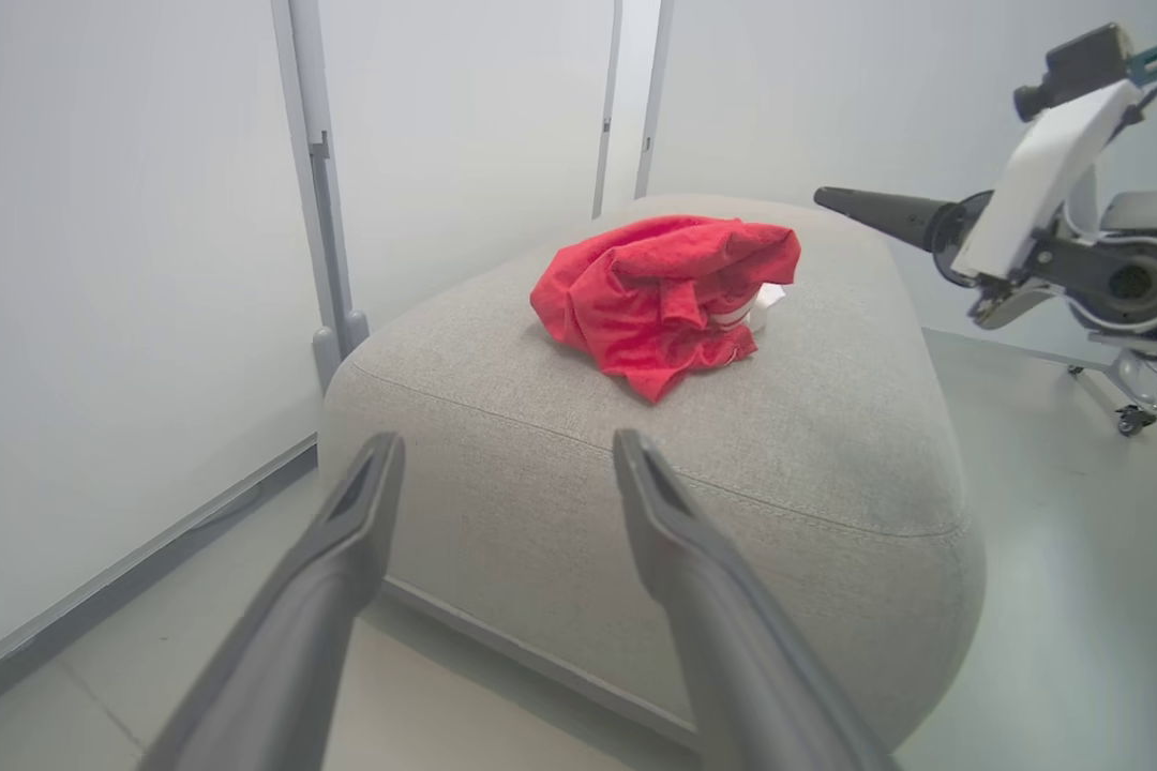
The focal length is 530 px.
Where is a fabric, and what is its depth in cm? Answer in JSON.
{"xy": [801, 437], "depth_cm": 36.8}
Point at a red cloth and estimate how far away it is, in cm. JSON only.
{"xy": [630, 290], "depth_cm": 40.3}
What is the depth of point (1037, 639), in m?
0.633
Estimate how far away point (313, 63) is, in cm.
66.1
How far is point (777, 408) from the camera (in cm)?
39.1
